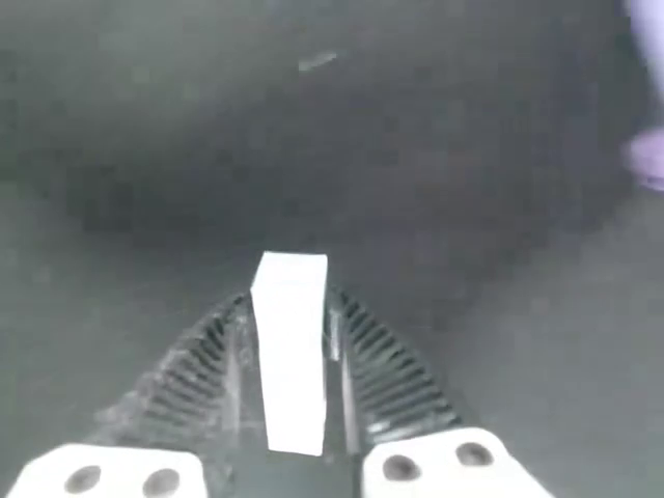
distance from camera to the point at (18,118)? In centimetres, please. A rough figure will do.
It's about 17 cm away.
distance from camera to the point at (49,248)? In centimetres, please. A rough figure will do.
It's about 18 cm away.
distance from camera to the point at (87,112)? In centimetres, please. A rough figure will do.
It's about 17 cm away.
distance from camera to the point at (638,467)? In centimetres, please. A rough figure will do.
It's about 27 cm away.
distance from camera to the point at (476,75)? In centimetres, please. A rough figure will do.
It's about 20 cm away.
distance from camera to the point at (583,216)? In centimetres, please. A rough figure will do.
It's about 23 cm away.
